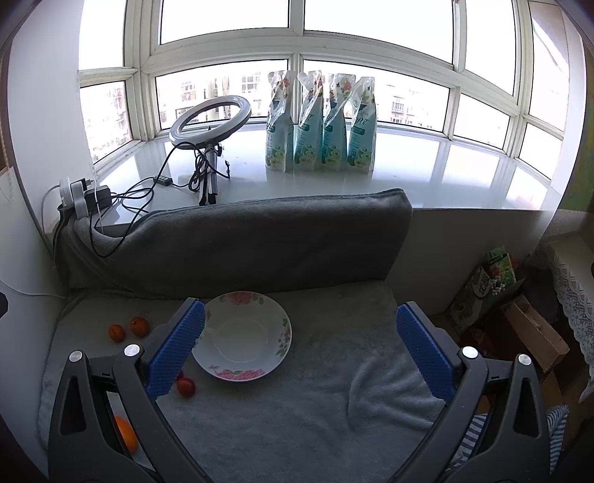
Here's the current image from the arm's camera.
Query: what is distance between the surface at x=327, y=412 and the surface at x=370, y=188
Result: 42.4 cm
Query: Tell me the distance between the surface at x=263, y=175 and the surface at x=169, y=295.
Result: 33.7 cm
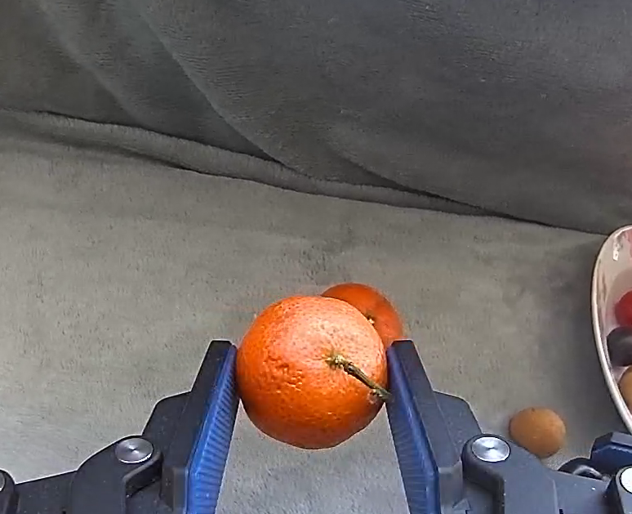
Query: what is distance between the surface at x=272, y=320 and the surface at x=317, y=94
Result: 13.3 cm
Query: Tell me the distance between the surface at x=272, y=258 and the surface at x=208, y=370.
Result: 12.9 cm
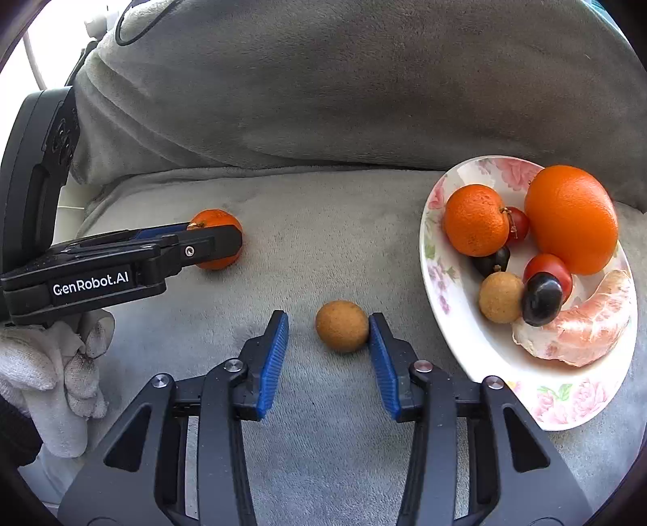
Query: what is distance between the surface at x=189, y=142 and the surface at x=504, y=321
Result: 26.3 cm
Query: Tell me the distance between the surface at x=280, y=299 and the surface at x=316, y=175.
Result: 10.5 cm
